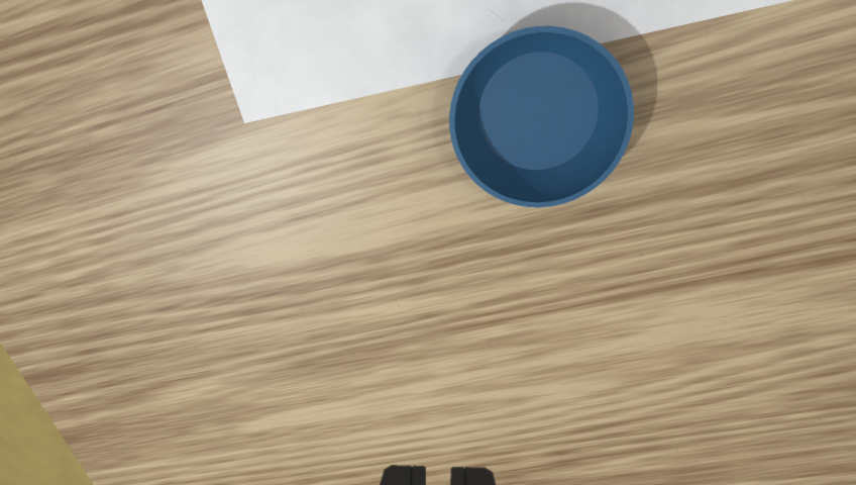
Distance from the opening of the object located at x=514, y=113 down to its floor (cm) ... 2.7
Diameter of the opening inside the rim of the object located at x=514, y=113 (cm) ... 10.6
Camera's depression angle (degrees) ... 65
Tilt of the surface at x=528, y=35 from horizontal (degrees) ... 67
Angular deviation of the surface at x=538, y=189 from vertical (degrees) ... 28
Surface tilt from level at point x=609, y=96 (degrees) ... 56
